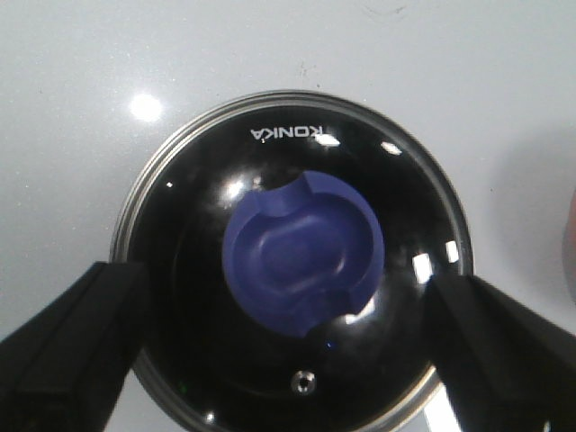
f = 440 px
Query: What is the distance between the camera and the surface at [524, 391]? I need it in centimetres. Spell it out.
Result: seven centimetres
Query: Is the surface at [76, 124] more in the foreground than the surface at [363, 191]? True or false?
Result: false
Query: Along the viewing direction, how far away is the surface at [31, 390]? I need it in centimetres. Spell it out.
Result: seven centimetres
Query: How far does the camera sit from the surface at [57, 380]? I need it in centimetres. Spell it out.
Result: seven centimetres
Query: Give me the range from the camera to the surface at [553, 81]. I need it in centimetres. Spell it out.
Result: thirty-four centimetres
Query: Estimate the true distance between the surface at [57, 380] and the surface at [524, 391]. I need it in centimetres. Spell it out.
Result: seven centimetres
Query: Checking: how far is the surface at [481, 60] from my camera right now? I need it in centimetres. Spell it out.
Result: thirty-four centimetres
